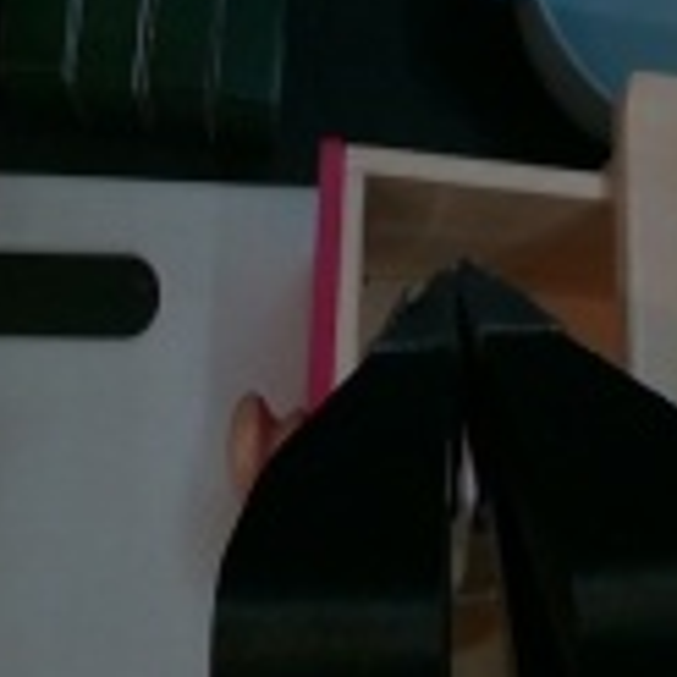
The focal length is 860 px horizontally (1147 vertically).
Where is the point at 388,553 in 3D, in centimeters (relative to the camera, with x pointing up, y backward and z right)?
(-1.4, -7.5, 0.4)

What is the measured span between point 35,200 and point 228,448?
0.092m

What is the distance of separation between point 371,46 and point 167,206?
0.286 ft

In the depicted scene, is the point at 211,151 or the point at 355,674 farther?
the point at 211,151

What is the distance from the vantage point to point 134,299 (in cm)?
29.7

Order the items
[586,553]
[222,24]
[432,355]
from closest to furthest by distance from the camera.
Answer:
[586,553] < [432,355] < [222,24]

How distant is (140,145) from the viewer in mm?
305

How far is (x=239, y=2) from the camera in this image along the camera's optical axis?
0.279 meters

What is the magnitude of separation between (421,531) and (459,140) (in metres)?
0.249

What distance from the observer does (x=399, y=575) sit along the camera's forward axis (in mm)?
74

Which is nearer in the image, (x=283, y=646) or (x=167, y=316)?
(x=283, y=646)

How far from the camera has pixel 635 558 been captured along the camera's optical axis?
0.237ft

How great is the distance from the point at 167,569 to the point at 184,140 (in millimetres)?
108

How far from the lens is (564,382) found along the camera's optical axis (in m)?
0.098

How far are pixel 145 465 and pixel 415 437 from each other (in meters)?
0.212

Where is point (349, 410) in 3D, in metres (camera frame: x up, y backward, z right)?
(-0.006, -0.097, 0.001)

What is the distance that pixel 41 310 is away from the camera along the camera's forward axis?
29.5 cm

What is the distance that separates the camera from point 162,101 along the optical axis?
28.0 cm

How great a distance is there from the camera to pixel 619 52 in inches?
12.52

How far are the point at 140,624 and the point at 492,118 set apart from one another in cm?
17.9

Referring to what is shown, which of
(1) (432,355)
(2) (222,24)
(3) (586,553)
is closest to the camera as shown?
(3) (586,553)

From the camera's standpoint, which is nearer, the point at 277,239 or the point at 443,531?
the point at 443,531

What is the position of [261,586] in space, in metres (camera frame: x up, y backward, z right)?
(-0.015, -0.075, -0.006)
